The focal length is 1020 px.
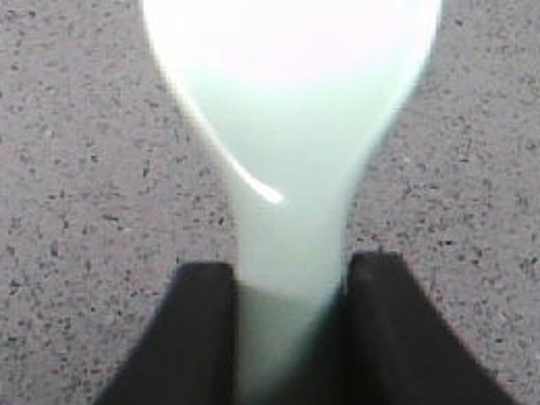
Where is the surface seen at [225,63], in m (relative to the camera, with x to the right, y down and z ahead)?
(-0.005, -0.017, 0.124)

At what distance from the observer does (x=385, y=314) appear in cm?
10.5

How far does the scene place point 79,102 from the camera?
418 millimetres

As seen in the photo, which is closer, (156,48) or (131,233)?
(156,48)

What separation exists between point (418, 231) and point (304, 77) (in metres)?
0.29

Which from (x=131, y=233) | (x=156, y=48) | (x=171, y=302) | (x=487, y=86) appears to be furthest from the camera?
(x=487, y=86)

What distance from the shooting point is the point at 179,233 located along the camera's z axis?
0.40m

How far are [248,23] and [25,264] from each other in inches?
11.32

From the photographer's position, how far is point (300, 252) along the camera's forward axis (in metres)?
0.12

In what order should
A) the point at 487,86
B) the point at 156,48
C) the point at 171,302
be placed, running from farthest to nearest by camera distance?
1. the point at 487,86
2. the point at 156,48
3. the point at 171,302

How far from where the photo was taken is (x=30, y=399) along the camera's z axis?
1.238ft

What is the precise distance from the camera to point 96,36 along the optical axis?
0.43 meters

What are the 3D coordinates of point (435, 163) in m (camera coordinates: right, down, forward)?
(0.067, -0.016, 0.420)

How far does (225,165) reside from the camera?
123 mm

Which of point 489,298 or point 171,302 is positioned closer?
point 171,302

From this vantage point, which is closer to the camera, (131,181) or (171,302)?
(171,302)

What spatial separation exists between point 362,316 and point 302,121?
26 mm

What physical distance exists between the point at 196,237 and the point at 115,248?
0.101ft

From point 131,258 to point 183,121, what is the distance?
0.199ft

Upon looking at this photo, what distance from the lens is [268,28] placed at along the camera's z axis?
0.12 metres

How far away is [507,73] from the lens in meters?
0.44

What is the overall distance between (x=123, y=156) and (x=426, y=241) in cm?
12.4

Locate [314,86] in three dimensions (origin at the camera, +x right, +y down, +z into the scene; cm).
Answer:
(0.5, -1.4, 12.3)
